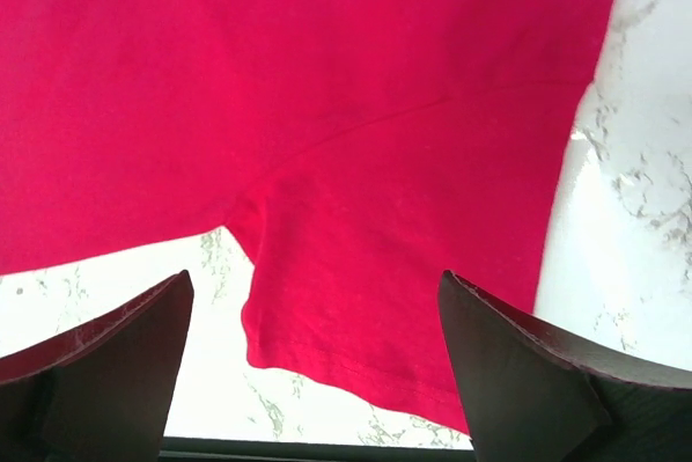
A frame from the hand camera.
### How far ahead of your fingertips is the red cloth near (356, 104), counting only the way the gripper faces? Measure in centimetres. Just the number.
11.9

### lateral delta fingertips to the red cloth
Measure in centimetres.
right 2.2

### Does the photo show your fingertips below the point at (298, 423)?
no

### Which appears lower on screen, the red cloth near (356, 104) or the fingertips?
the fingertips

